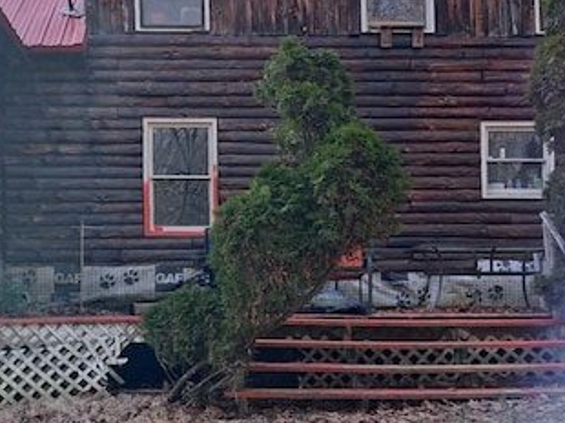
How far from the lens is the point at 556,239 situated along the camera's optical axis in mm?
7044

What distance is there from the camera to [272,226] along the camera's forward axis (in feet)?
16.5

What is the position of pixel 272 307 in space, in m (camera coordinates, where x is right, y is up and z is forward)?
(-0.07, -0.66, 5.16)

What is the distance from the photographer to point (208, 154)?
10496 mm

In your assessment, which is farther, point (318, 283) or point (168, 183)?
point (168, 183)

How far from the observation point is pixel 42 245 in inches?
395

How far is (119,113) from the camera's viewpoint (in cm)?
1032

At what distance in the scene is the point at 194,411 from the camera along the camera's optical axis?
19.0ft

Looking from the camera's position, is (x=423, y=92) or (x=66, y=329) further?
(x=423, y=92)

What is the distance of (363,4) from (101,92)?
3907mm

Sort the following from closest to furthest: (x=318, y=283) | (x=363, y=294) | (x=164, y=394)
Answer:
(x=318, y=283), (x=164, y=394), (x=363, y=294)

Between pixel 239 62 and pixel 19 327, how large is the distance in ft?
17.3

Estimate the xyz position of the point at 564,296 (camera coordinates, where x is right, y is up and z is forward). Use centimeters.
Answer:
(255, -78, 695)

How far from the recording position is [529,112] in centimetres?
1101

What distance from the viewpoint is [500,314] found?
745 centimetres

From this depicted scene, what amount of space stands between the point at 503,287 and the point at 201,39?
5.33 meters

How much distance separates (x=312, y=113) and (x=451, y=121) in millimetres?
5987

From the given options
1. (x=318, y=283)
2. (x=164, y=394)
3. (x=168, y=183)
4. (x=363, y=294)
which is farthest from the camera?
(x=168, y=183)

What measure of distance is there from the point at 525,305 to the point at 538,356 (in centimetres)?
266

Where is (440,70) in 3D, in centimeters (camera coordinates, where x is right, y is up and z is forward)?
(223, 199, 1095)

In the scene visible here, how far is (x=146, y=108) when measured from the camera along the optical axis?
34.0ft

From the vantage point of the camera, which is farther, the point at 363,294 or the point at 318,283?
the point at 363,294

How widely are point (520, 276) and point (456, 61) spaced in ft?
10.6
